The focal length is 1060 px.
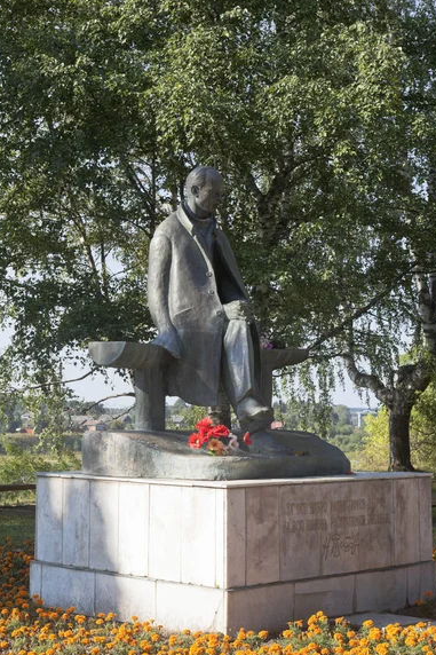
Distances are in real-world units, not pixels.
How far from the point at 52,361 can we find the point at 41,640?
397 inches

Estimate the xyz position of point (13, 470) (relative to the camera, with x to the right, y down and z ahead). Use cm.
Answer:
(-391, 272, 2019)

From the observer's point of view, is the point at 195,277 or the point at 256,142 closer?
the point at 195,277

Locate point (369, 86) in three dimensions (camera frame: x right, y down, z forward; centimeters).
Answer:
(201, -321, 1405)

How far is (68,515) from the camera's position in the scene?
728 cm

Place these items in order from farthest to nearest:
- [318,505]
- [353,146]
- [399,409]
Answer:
[399,409] → [353,146] → [318,505]

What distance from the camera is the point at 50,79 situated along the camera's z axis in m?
15.0

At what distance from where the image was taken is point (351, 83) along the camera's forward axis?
14868mm

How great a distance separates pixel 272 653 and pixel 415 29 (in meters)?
13.9

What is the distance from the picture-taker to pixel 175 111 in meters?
14.2

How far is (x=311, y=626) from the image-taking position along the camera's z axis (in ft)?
19.2

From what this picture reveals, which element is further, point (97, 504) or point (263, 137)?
point (263, 137)

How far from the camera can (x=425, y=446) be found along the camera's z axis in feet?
73.8

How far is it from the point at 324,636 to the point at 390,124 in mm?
9961

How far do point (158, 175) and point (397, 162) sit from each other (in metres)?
3.73

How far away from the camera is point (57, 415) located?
17.5 m

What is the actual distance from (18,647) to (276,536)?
164cm

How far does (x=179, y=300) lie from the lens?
7.46 m

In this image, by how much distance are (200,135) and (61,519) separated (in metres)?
8.23

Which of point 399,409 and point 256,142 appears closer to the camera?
point 256,142

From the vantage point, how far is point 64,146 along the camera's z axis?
15.2 metres

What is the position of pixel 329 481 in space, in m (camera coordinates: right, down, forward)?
(0.72, 1.00, 6.84)

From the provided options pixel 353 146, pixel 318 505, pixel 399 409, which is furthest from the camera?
pixel 399 409
